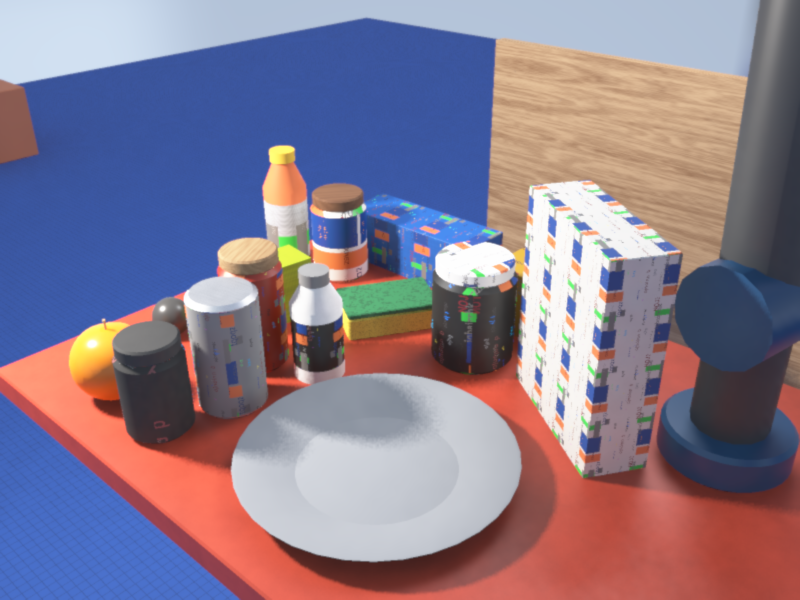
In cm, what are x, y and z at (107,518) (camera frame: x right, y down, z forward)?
(-60.9, 45.5, 172.1)

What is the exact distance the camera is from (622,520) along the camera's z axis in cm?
66.1

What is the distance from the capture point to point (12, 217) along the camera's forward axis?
10.324 feet

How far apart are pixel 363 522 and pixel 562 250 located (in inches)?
10.83

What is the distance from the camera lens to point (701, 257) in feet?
3.98

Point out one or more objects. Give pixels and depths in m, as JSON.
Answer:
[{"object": "can", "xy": [227, 346], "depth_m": 0.739}, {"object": "jar", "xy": [340, 231], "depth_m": 0.988}]

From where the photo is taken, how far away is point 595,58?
3.983 feet

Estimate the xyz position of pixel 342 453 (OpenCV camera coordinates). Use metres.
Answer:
(-0.051, 0.136, 0.730)

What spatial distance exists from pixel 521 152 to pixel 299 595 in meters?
0.94

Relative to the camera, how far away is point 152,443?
2.444ft

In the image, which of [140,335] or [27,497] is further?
[27,497]

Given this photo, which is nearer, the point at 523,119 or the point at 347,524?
the point at 347,524

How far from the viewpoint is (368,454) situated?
2.389 feet

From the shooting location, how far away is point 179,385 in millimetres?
731

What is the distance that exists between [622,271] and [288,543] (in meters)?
0.32

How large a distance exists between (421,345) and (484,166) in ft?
9.28

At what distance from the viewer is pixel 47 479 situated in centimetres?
183.0

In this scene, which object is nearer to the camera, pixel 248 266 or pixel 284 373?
pixel 248 266
